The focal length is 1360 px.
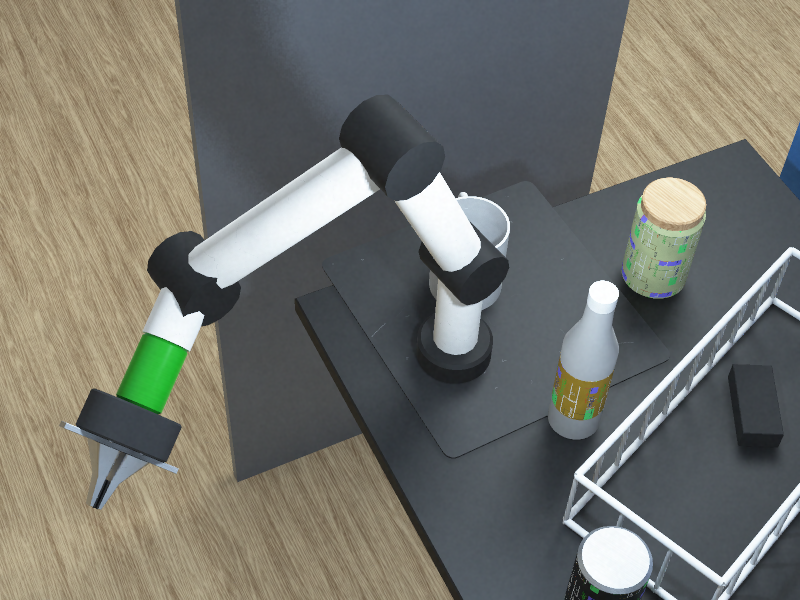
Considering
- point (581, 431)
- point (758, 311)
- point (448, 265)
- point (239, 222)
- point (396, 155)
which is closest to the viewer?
point (396, 155)

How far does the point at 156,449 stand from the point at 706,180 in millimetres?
846

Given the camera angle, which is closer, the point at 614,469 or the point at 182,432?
the point at 614,469

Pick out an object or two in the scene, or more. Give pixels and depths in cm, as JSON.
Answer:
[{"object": "bottle", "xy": [586, 366], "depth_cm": 143.1}, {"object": "jar", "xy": [664, 237], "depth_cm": 157.8}]

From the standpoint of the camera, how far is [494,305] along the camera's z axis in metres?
1.656

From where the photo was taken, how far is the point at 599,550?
1.335 metres

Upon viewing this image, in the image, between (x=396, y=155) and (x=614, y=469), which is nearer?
(x=396, y=155)

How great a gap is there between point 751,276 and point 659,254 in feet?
0.548

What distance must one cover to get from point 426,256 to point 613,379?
11.47 inches

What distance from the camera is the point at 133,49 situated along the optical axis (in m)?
3.271

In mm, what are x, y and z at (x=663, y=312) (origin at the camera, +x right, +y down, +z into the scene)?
(321, 15, 1660)

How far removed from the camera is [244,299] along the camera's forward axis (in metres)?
2.143

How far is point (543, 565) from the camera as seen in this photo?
144.5 cm

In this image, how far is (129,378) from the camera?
1354mm

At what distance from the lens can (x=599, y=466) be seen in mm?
1446

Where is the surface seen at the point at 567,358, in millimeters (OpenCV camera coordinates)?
(178, 62, 1442)

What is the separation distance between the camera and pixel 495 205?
160.8cm

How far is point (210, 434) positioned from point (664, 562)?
4.541 feet
